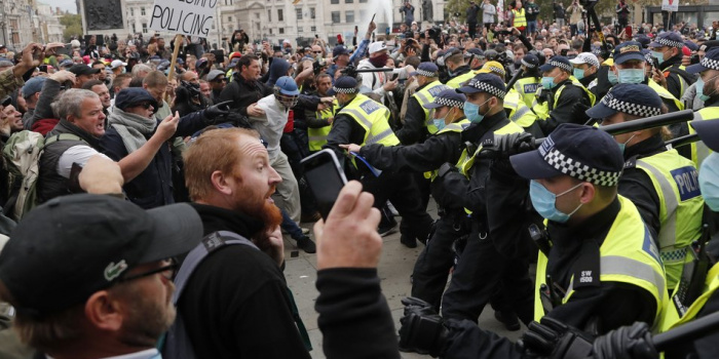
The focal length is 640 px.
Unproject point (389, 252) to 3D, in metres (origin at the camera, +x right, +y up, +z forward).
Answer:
(0.35, -0.86, 7.47)

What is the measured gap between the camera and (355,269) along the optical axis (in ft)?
4.68

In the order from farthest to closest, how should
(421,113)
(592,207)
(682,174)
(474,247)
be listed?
(421,113), (474,247), (682,174), (592,207)

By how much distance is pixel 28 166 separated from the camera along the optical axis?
4.25 m

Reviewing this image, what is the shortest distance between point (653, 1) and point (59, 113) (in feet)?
173

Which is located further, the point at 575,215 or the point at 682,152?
the point at 682,152

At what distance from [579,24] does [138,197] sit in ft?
68.7

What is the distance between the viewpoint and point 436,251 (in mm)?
5164

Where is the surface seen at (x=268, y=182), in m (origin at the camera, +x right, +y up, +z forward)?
(-0.38, -0.01, 2.68)

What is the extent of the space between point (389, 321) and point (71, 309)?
0.76m

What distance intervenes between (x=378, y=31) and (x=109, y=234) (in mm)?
48428

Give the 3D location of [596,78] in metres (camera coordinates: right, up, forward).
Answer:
(3.46, 1.48, 9.36)

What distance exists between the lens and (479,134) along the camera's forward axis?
201 inches

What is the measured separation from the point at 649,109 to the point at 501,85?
4.38 ft

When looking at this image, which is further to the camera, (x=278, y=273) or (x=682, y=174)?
(x=682, y=174)

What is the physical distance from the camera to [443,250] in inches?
202

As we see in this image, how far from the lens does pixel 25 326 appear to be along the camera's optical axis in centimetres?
156

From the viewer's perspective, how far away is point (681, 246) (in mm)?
3473

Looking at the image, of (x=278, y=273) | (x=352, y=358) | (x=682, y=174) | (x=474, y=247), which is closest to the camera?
(x=352, y=358)

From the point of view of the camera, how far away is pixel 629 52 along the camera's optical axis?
24.4ft

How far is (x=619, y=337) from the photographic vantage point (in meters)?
1.73

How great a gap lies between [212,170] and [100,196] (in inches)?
38.7

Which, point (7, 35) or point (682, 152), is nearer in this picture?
point (682, 152)
